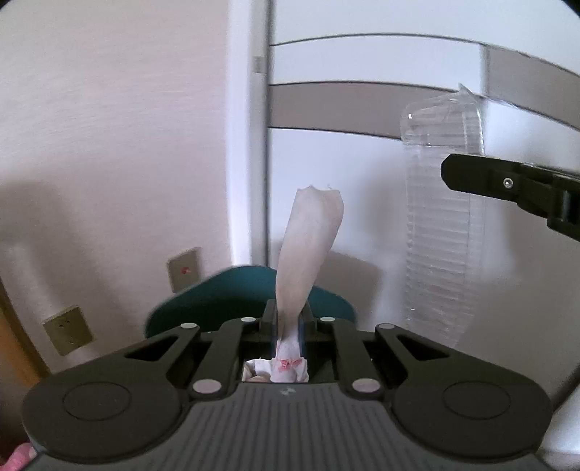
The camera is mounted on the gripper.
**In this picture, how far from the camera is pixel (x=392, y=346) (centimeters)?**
Around 7.7 centimeters

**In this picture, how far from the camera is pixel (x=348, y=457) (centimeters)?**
Around 3.8 centimeters

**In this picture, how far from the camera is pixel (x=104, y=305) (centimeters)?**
Around 41.9 centimeters

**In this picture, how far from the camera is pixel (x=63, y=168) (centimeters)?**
Around 30.7 centimeters

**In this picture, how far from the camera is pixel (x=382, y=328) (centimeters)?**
Around 9.1 centimeters

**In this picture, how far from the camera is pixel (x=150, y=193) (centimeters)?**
Around 46.2 centimeters

